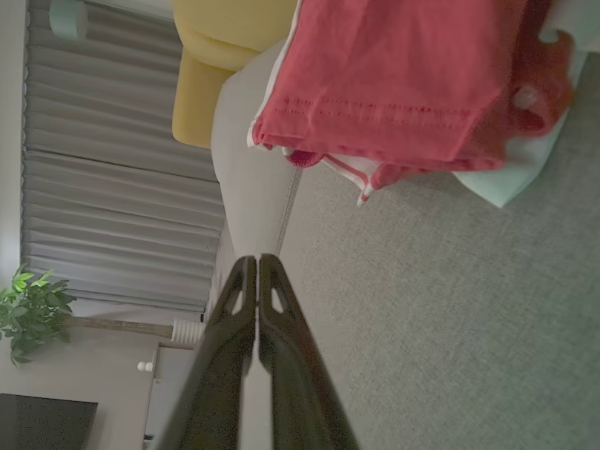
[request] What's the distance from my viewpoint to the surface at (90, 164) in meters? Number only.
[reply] 3.30
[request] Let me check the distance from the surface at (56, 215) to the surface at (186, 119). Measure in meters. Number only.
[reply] 1.89
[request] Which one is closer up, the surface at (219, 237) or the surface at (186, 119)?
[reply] surface at (186, 119)
